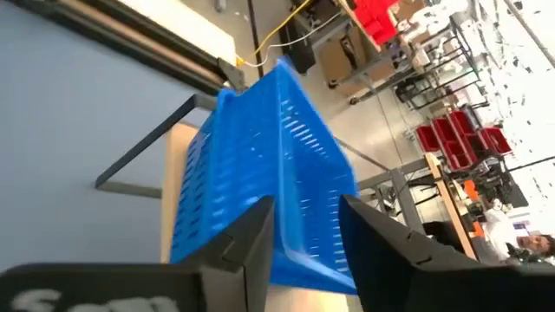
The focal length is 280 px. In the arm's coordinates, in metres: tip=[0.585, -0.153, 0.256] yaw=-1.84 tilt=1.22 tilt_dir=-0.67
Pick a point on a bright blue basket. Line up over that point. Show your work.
Bright blue basket: at (259, 187)
Going straight down, the gripper lands at: (79, 302)
Gap right in the image ≈ 0.001 m
Gap up in the image ≈ 0.022 m
Image right, in the arm's axes = (cos(yaw), sin(yaw)) = (cos(-1.84), sin(-1.84)) = (-0.266, -0.964)
Image up, in the arm's axes = (-sin(yaw), cos(yaw)) = (0.964, -0.266)
Move = gap right × image right + gap up × image up = 0.001 × (-0.266, -0.964) + 0.022 × (0.964, -0.266) = (0.021, -0.007) m
Target = tip + move = (0.585, -0.153) + (0.021, -0.007) = (0.606, -0.160) m
Distance to move = √(0.021² + (-0.007)²) = 0.022 m
Lined up already (within 0.02 m)? 0.022 ≥ 0.02, so no
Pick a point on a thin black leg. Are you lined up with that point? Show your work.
Thin black leg: at (142, 146)
Going straight down, the gripper lands at: (79, 302)
Gap right in the image ≈ -0.026 m (measured in the arm's xy plane; from this camera angle, the point appears right of the landing spot)
Gap up in the image ≈ 0.100 m
Image right, in the arm's axes = (cos(yaw), sin(yaw)) = (cos(-1.84), sin(-1.84)) = (-0.266, -0.964)
Image up, in the arm's axes = (-sin(yaw), cos(yaw)) = (0.964, -0.266)
Move = gap right × image right + gap up × image up = -0.026 × (-0.266, -0.964) + 0.100 × (0.964, -0.266) = (0.103, -0.002) m
Target = tip + move = (0.585, -0.153) + (0.103, -0.002) = (0.688, -0.155) m
Distance to move = √(0.103² + (-0.002)²) = 0.103 m
Lined up (within 0.02 m)? 0.103 ≥ 0.02, so no
